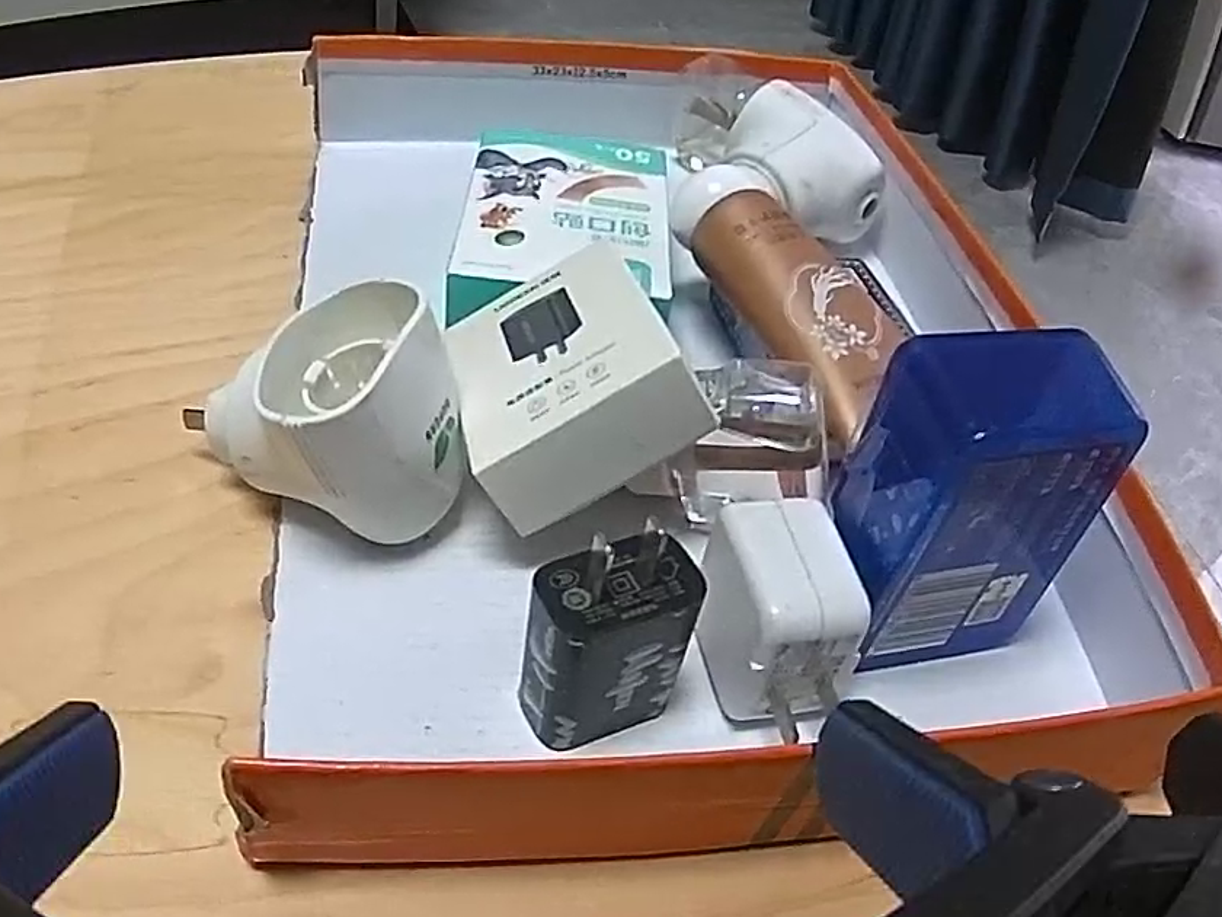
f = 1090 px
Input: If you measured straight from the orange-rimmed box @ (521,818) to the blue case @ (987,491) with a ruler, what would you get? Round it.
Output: Best guess: 0.12 m.
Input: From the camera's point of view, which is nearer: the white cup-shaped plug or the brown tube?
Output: Closer: the white cup-shaped plug
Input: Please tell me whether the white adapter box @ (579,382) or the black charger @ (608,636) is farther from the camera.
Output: The farther one is the white adapter box.
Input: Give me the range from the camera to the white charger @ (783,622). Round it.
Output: The white charger @ (783,622) sits about 0.22 m away.
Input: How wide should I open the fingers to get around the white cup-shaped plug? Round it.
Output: I'd put it at 0.06 m.
